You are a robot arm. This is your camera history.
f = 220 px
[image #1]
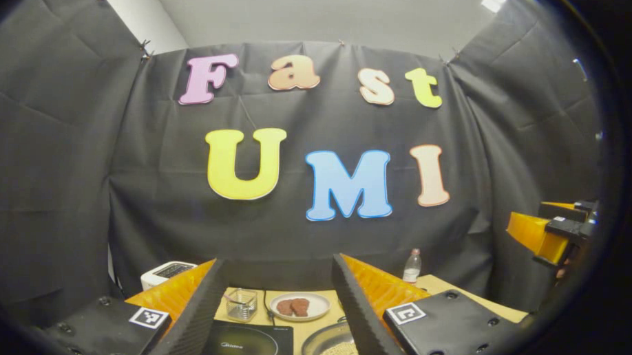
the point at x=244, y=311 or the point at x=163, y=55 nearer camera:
point at x=244, y=311
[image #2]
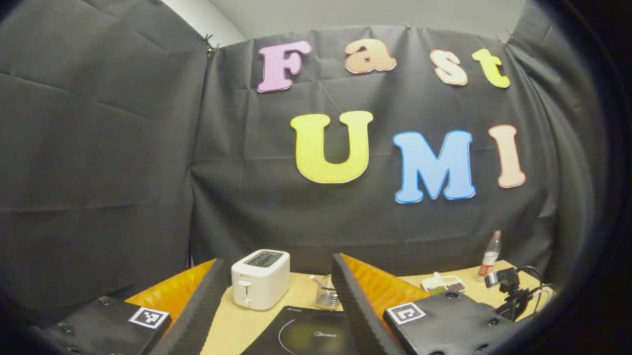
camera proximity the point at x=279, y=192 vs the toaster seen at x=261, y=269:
toaster seen at x=261, y=269
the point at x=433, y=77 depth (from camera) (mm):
847
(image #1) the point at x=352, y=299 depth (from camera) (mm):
103
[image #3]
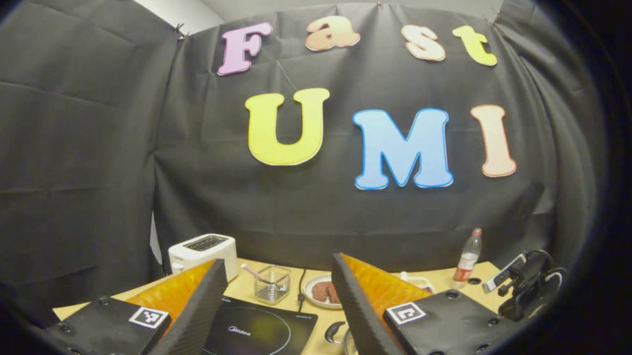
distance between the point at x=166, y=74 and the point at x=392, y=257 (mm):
1497
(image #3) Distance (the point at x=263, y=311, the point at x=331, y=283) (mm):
282
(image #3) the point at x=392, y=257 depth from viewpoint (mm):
738
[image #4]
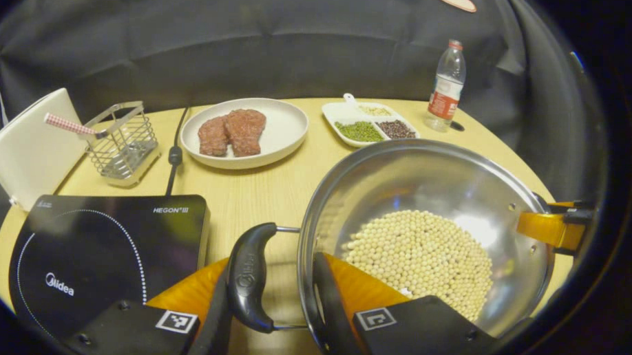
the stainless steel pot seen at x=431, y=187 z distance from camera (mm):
127
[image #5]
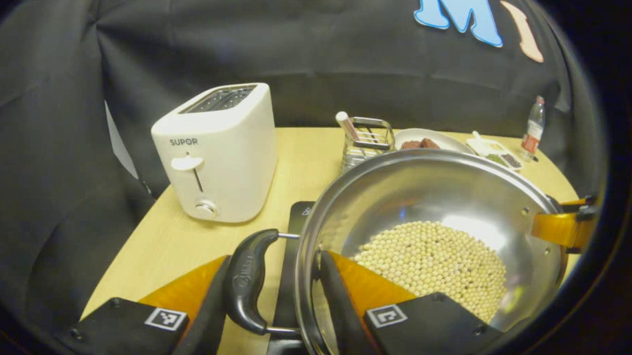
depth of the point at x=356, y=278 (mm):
90
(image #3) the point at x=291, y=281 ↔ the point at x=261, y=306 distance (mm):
260
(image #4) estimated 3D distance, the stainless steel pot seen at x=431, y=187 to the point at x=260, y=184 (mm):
111
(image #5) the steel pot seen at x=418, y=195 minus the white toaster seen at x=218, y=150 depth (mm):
51
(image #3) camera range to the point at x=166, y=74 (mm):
894
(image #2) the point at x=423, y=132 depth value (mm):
842
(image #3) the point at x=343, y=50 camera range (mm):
785
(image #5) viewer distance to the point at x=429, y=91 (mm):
272
